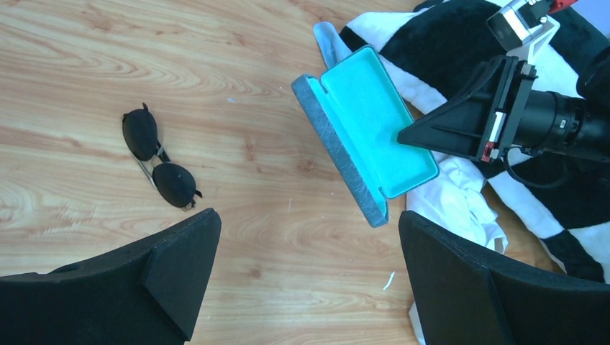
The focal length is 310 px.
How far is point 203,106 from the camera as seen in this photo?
43.6 centimetres

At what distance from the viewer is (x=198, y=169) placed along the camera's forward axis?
0.41m

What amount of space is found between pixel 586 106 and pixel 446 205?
8.57 inches

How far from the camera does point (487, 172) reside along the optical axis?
527 mm

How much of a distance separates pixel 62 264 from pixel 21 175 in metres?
0.11

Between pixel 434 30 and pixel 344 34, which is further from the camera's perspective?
pixel 344 34

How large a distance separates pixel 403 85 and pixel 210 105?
0.31 metres

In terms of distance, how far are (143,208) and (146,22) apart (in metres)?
0.26

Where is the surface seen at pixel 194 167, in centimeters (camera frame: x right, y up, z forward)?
(-15.4, 1.0, 41.3)

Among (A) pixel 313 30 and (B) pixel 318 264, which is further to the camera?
(A) pixel 313 30

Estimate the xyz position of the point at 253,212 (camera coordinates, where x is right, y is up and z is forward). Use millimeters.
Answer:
(-78, -51, 428)

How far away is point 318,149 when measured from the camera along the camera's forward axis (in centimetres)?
48.6

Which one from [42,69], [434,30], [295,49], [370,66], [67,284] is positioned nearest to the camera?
[67,284]

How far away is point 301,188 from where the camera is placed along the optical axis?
0.46 m

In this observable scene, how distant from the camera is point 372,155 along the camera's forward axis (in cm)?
35.0

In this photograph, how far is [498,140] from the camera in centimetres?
29.6

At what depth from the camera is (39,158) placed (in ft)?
1.16
